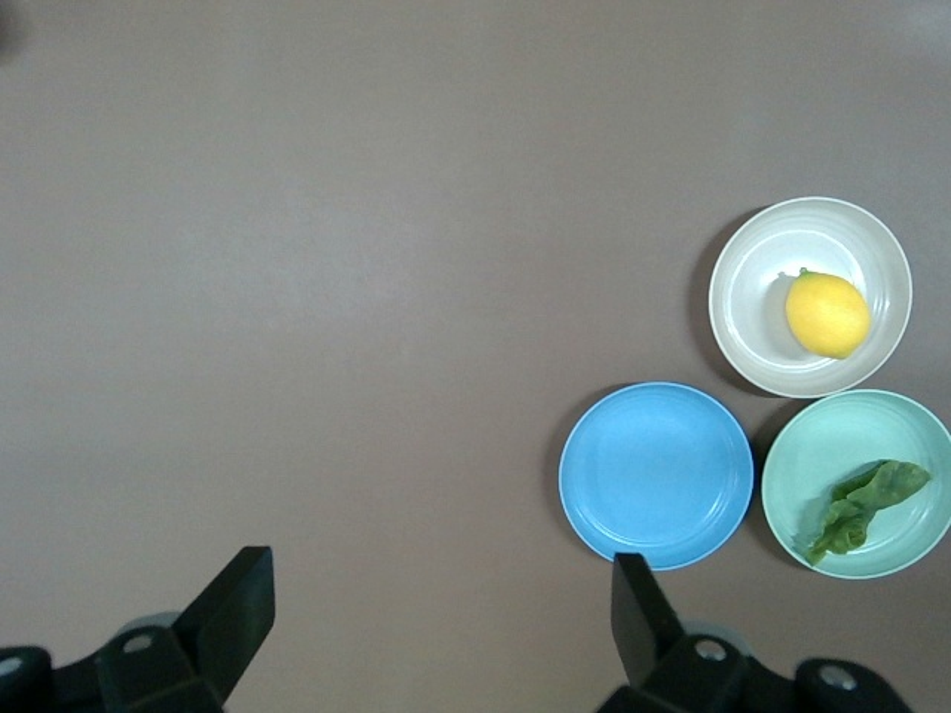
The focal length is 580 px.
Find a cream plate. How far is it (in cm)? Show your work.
Pixel: (743, 320)
Edges: (712, 325), (909, 268)
Span in pixels = √((909 − 712)² + (325 − 268)²) = 205 px
Actual span ≈ 19.5 cm
Distance = focal length × actual span ÷ span in pixels = 580 × 19.5 ÷ 205 = 55.2 cm
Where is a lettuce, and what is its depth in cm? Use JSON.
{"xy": [864, 502], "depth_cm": 58.3}
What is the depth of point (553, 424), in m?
0.611
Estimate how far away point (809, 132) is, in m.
0.572
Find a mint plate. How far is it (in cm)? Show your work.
Pixel: (908, 446)
Edges: (856, 389), (856, 578)
Span in pixels = 578 − 389 = 189 px
Actual span ≈ 19.6 cm
Distance = focal length × actual span ÷ span in pixels = 580 × 19.6 ÷ 189 = 60.1 cm
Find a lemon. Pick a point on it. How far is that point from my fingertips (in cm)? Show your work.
Where the fingertips would meet: pixel (444, 580), depth ≈ 16.4 cm
Lemon: pixel (826, 314), depth ≈ 52.9 cm
Forward = object depth − fingertip depth = 52.9 − 16.4 = 36.5 cm
Right of the fingertips ≈ 33.1 cm
Down from the fingertips ≈ -10.7 cm
Distance = √(forward² + right² + down²) = √(36.5² + 33.1² + (-10.7)²) = 50.4 cm
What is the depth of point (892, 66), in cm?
56.4
